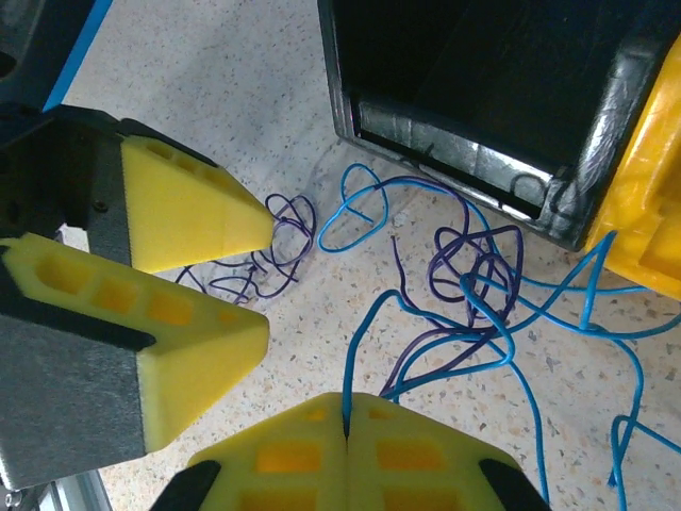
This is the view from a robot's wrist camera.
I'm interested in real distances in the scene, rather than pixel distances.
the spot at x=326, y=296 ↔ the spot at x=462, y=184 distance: 0.098 metres.
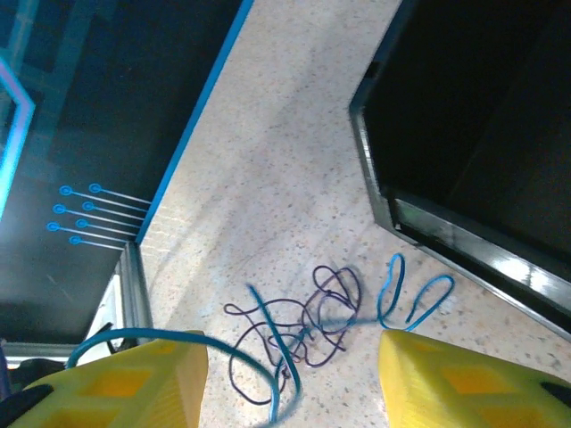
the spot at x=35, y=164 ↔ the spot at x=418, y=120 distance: 0.591 metres.
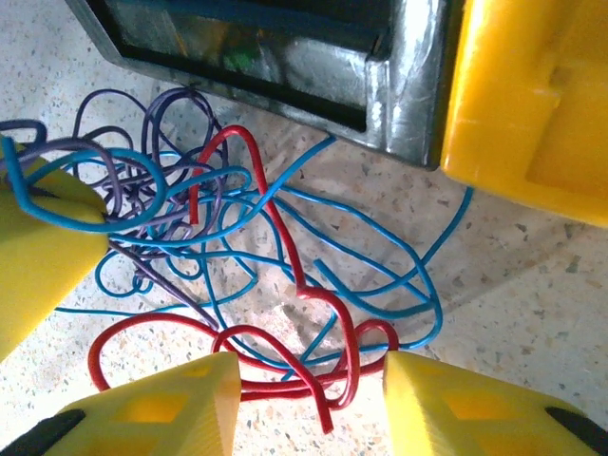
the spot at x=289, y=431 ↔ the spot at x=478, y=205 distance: 0.101 metres.
